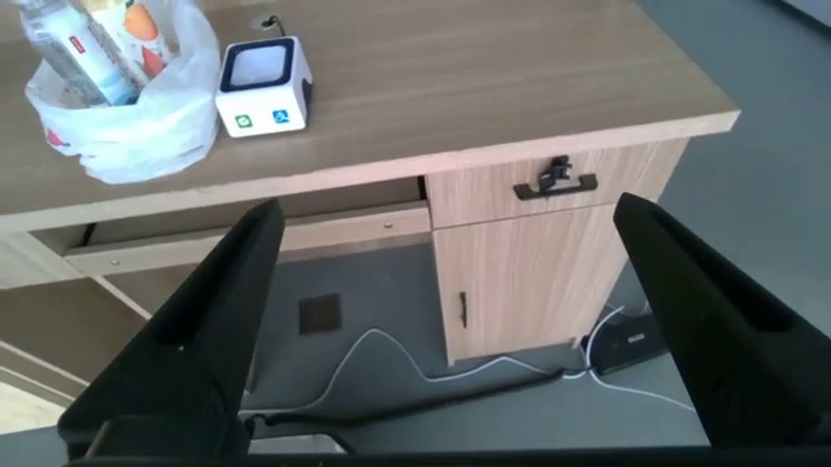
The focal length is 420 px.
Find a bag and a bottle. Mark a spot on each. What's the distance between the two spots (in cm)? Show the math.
Bag: pixel (136, 142), depth ≈ 45.4 cm
Bottle: pixel (56, 25), depth ≈ 43.2 cm
Offset in the image plane ≈ 13.5 cm
Depth offset = 45.4 - 43.2 = 2.2 cm
Total distance = √(offset in the image plane² + depth offset²) = √(13.5² + 2.2²) = 13.7 cm
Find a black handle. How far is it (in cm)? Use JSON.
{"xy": [523, 190], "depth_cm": 54.6}
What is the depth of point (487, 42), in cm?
61.8
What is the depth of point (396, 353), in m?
1.054
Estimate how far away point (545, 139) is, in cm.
48.6
